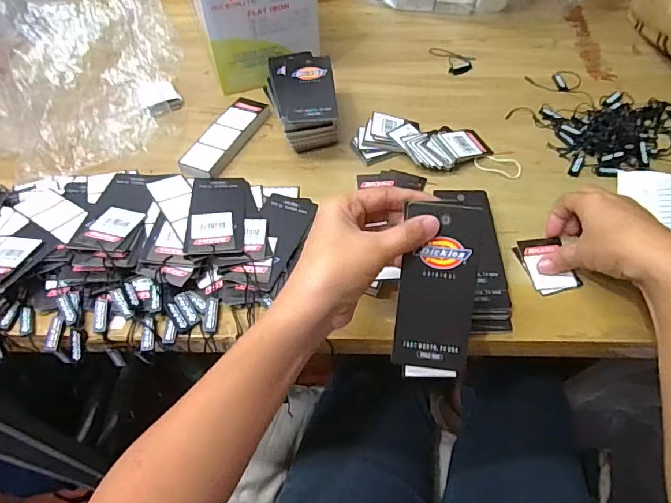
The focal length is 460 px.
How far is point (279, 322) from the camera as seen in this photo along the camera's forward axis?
26.7 cm

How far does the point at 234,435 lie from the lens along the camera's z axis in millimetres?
270

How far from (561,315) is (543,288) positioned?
0.083ft

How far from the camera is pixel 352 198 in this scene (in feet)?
0.965

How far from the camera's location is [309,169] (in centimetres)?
47.3

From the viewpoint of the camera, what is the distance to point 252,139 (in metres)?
0.498

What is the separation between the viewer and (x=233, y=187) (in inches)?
17.64

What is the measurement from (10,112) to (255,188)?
31.0cm

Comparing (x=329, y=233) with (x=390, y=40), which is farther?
(x=390, y=40)

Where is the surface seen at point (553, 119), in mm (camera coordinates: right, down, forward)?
(237, -143, 499)

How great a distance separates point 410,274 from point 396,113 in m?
0.268

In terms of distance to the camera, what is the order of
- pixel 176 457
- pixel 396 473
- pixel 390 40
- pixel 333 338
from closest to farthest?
pixel 176 457 < pixel 333 338 < pixel 396 473 < pixel 390 40

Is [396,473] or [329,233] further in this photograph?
[396,473]

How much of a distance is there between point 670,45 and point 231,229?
538mm

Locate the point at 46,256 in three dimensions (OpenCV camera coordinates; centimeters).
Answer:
(-23.8, 0.4, 37.8)

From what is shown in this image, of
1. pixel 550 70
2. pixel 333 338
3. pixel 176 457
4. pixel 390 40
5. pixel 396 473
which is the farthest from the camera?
pixel 390 40

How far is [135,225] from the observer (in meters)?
0.400

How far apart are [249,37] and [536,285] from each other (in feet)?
1.282

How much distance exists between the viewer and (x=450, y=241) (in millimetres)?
300

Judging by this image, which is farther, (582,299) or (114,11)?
(114,11)

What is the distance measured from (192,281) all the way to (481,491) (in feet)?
1.188

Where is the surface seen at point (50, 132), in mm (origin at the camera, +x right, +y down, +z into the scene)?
(-293, -123, 472)

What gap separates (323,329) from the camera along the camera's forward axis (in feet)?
0.910
